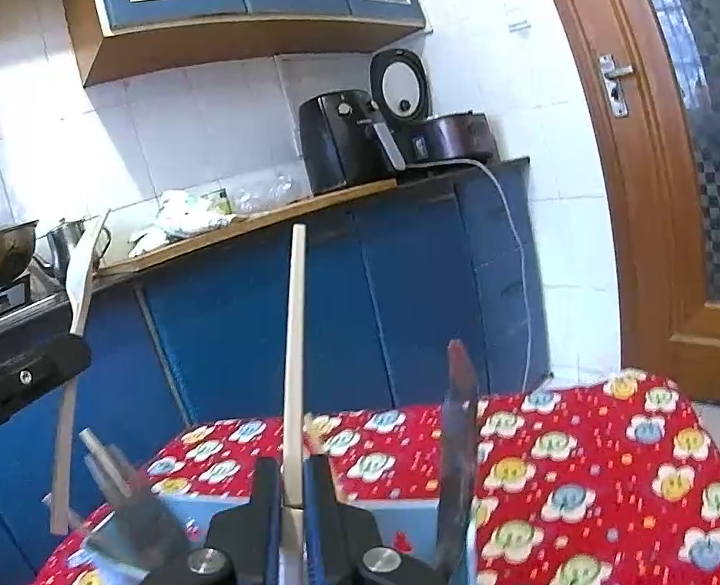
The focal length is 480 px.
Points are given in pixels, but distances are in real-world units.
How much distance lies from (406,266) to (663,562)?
0.93 m

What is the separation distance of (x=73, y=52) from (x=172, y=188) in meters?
0.51

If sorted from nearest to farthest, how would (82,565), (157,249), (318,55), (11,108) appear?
1. (82,565)
2. (157,249)
3. (11,108)
4. (318,55)

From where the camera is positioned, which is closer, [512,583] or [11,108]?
[512,583]

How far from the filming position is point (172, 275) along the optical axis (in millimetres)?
737

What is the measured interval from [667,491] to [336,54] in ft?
5.53

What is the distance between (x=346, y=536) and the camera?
0.275ft

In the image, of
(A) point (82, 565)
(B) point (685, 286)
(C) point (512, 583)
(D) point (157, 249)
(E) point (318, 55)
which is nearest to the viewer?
(C) point (512, 583)

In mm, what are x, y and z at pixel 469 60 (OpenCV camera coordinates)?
(392, -790, 1445)

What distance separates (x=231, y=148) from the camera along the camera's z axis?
133.8cm

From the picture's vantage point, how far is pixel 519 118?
1.41m

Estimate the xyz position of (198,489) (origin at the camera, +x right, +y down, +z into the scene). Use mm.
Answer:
(-153, 189, 408)

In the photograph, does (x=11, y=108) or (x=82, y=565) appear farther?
(x=11, y=108)

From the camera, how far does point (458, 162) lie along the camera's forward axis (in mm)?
1302

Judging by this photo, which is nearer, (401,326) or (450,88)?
(401,326)

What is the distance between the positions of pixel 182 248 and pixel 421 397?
0.71 m

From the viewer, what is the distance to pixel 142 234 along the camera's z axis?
1063mm

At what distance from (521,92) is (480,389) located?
937 millimetres

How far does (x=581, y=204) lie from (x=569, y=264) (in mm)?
207

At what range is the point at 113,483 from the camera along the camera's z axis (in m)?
0.22

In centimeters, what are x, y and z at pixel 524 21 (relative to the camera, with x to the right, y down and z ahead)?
(54.0, -85.3, 124.2)

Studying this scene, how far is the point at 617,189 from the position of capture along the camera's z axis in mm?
1230

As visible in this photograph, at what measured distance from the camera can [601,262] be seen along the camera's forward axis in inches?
53.81
